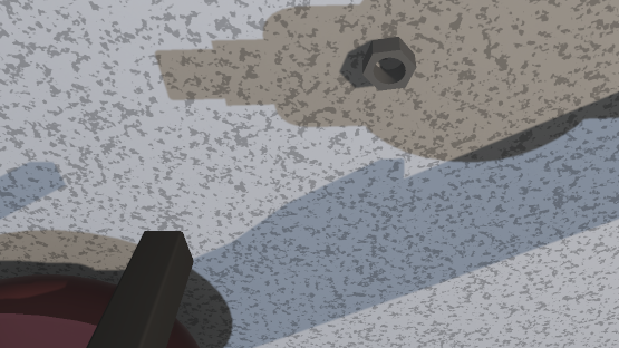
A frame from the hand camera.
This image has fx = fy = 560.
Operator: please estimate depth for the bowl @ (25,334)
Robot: 23.6 cm.
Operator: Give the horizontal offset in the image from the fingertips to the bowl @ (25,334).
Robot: 16.3 cm left.
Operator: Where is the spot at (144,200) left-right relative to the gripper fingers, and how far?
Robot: 9.4 cm left.
